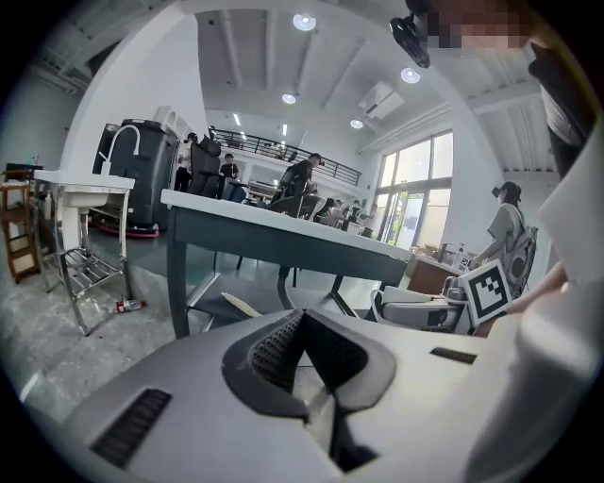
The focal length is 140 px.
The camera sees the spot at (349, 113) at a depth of 4.58 meters.
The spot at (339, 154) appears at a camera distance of 5.88 meters.
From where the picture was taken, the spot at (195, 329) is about 0.67 meters away.
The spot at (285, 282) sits 0.54 meters from the camera.
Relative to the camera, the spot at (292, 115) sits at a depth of 4.96 meters.
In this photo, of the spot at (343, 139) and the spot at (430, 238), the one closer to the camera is the spot at (430, 238).
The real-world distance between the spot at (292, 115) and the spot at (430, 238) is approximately 6.84 meters.
